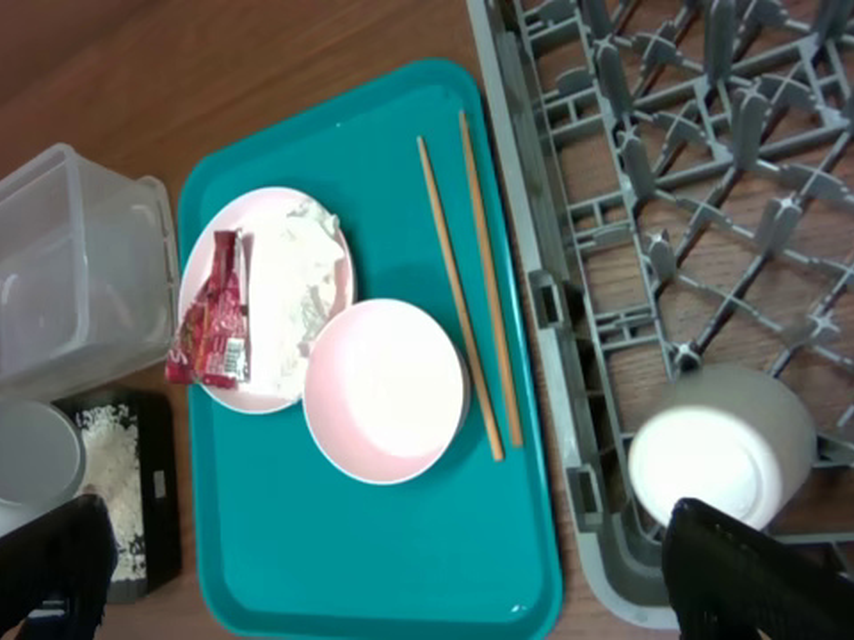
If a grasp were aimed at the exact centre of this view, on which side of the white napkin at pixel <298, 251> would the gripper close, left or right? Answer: Right.
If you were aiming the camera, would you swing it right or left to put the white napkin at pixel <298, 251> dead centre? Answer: Left.
